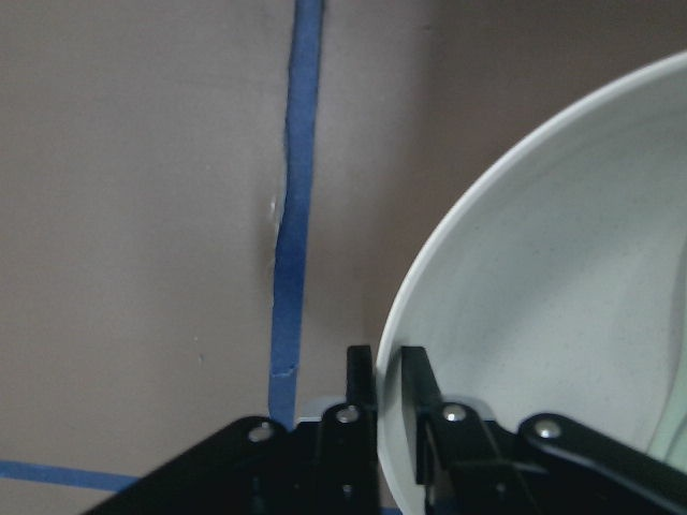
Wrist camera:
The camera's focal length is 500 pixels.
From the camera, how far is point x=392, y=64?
5.5 in

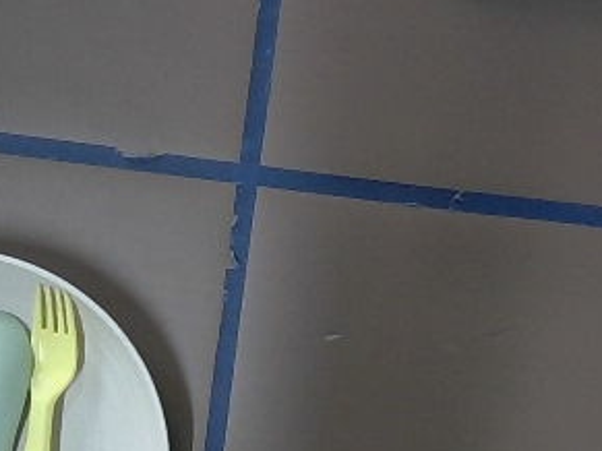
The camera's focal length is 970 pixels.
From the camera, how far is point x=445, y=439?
18.7 in

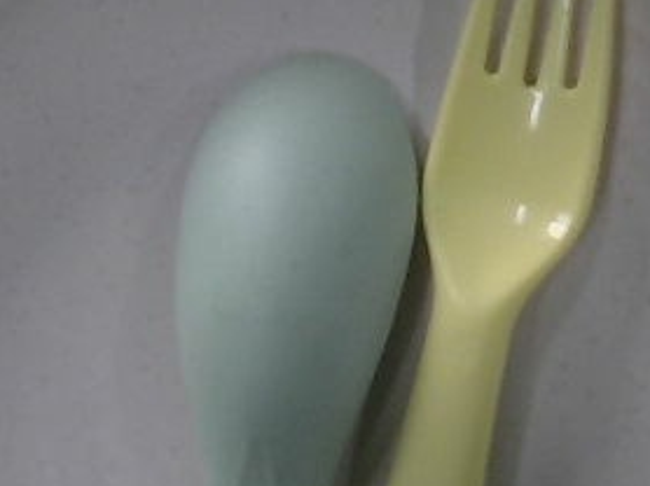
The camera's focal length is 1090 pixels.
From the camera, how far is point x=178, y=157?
6.9 in

